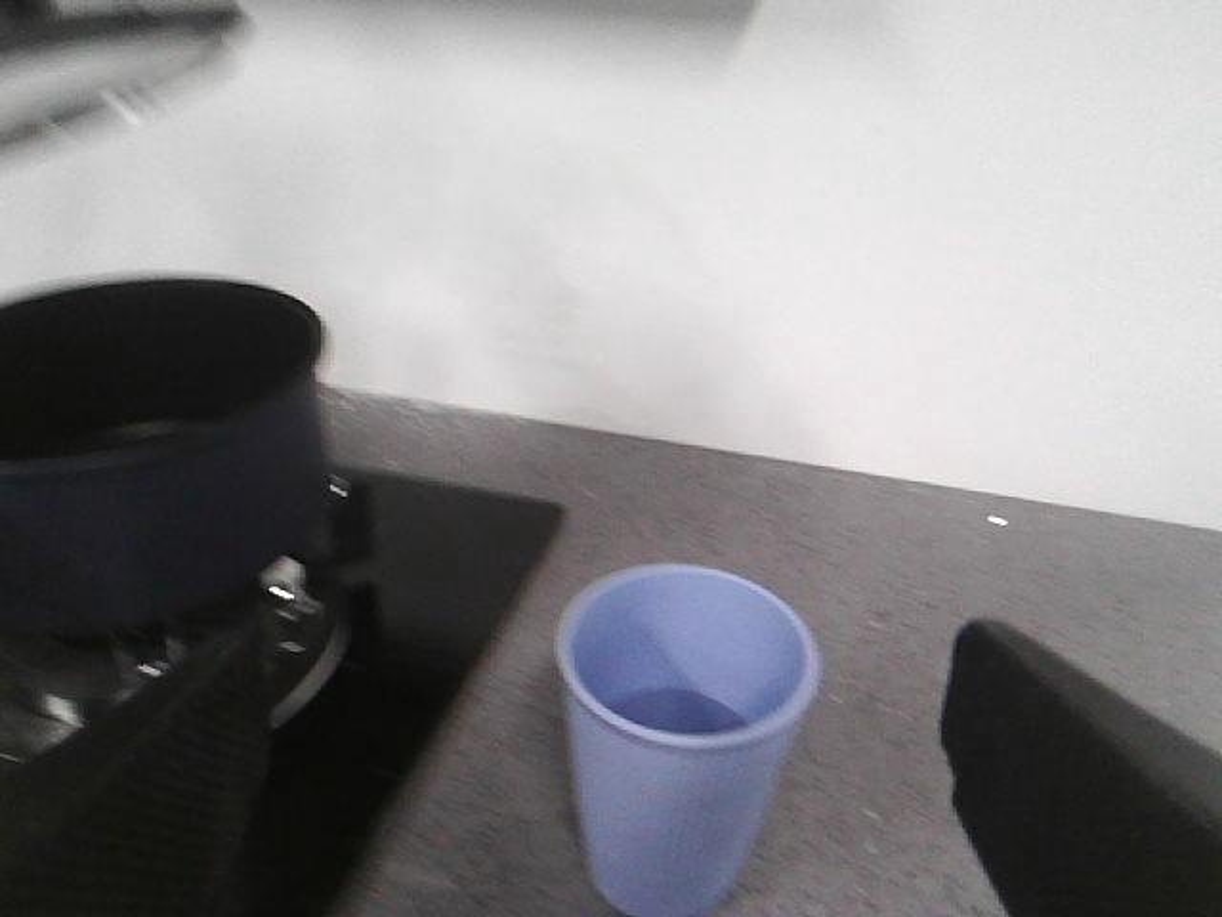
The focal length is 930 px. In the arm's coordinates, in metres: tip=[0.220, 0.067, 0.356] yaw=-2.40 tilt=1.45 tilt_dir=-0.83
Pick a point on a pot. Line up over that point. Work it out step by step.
Pot: at (163, 469)
Spot straight below the gripper: below the picture
Offset right in the picture ≈ -0.143 m
Offset up in the picture ≈ 0.173 m
Picture right, in the arm's axes = (cos(yaw), sin(yaw)) = (cos(-2.40), sin(-2.40)) = (-0.737, -0.675)
Picture up, in the arm's axes = (-sin(yaw), cos(yaw)) = (0.675, -0.737)
Move = offset right · picture right + offset up · picture up = -0.143 · (-0.737, -0.675) + 0.173 · (0.675, -0.737) = (0.222, -0.031) m
Target = tip + move = (0.220, 0.067) + (0.222, -0.031) = (0.442, 0.036) m
Distance to move = √(0.222² + (-0.031)²) = 0.224 m
Lined up already (within 0.02 m)? 0.224 ≥ 0.02, so no
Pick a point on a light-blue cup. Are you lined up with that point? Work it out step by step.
Light-blue cup: at (690, 667)
Spot straight below the gripper: below the picture
Offset right in the picture ≈ 0.025 m
Offset up in the picture ≈ 0.177 m
Picture right, in the arm's axes = (cos(yaw), sin(yaw)) = (cos(-2.40), sin(-2.40)) = (-0.737, -0.675)
Picture up, in the arm's axes = (-sin(yaw), cos(yaw)) = (0.675, -0.737)
Move = offset right · picture right + offset up · picture up = 0.025 · (-0.737, -0.675) + 0.177 · (0.675, -0.737) = (0.101, -0.147) m
Target = tip + move = (0.220, 0.067) + (0.101, -0.147) = (0.321, -0.080) m
Distance to move = √(0.101² + (-0.147)²) = 0.178 m
Lined up (within 0.02 m)? 0.178 ≥ 0.02, so no
